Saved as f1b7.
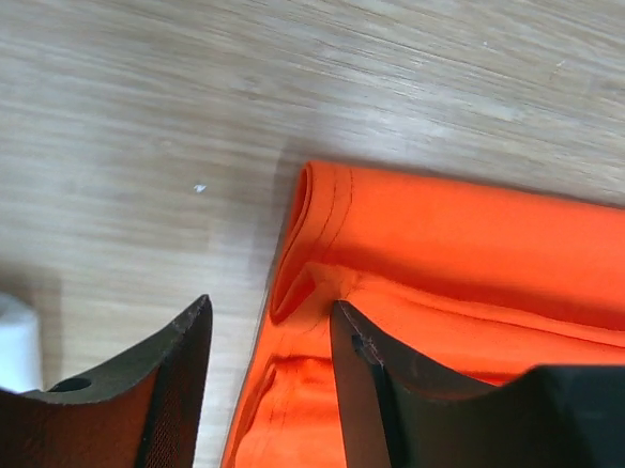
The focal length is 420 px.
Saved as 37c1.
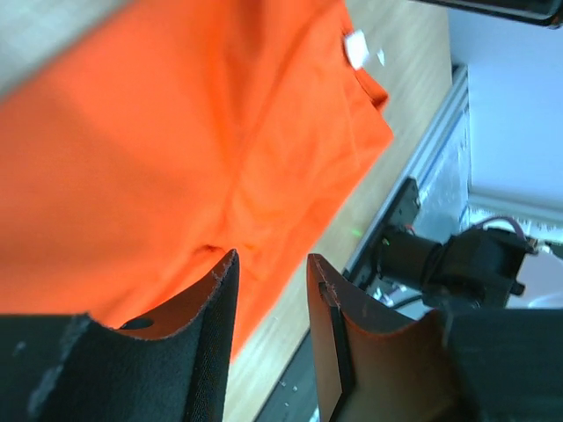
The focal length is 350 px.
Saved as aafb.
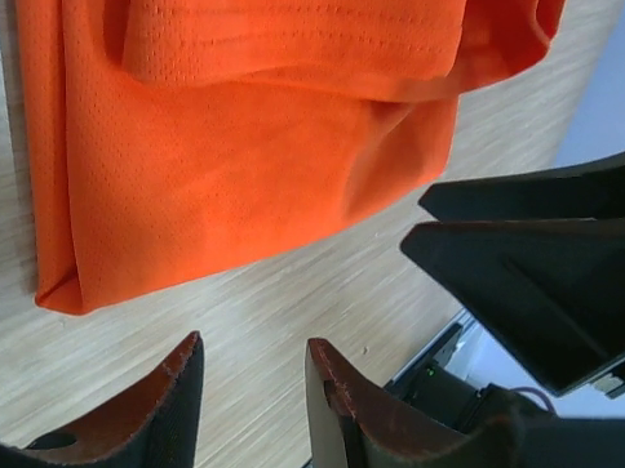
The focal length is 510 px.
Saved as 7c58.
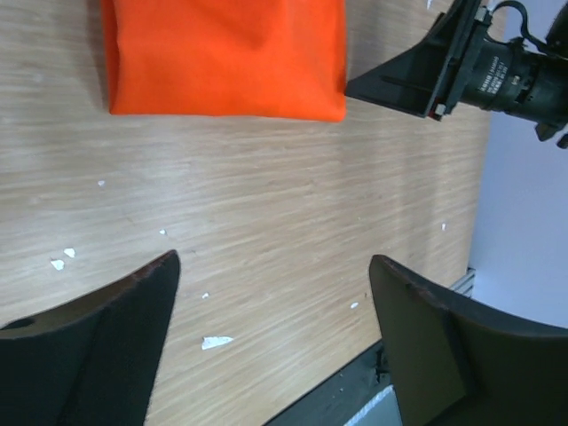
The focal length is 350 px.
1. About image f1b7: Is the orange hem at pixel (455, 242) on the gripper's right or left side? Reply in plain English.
Going by the photo, right.
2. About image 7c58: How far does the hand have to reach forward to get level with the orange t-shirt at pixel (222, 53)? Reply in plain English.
Around 5.9 inches forward.
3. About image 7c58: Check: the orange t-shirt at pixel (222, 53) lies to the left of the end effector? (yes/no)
yes
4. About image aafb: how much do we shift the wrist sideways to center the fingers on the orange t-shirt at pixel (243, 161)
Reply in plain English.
For the orange t-shirt at pixel (243, 161): 0.2 inches to the left.
